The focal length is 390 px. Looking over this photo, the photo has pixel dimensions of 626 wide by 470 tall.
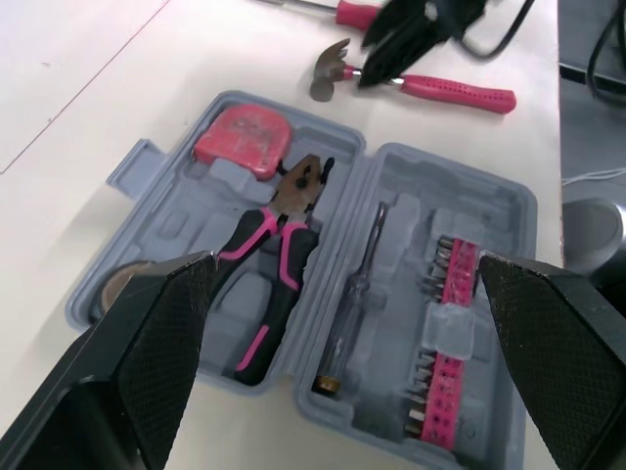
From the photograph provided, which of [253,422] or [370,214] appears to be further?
[370,214]

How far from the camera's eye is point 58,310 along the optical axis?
0.21 m

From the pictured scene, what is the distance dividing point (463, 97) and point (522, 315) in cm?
30.0

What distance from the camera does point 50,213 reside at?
24.3 cm

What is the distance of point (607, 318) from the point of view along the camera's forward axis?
0.212 feet

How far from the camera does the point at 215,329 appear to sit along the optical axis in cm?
21.0

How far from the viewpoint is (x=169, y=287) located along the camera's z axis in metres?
0.07

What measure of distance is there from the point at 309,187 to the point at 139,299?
0.20 metres

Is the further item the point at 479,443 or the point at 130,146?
the point at 130,146

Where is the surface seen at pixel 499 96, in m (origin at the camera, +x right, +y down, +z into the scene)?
(0.158, -0.120, 0.340)

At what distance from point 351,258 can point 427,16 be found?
7.16 inches

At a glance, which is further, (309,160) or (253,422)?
(309,160)

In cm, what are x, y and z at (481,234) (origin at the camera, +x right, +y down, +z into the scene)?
(10.8, 0.1, 25.7)

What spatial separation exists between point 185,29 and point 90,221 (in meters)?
0.22

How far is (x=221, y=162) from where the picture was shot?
262 millimetres

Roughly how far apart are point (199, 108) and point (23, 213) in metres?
0.14

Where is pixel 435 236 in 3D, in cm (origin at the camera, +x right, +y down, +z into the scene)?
(7.6, 0.3, 25.4)

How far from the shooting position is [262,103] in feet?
0.96

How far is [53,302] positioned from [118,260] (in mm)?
42

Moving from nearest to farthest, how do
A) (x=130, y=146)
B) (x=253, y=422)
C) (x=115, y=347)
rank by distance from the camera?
1. (x=115, y=347)
2. (x=253, y=422)
3. (x=130, y=146)

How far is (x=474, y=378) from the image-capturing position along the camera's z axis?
0.703ft

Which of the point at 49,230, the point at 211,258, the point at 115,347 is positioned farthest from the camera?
the point at 49,230

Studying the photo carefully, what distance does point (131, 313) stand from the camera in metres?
0.06
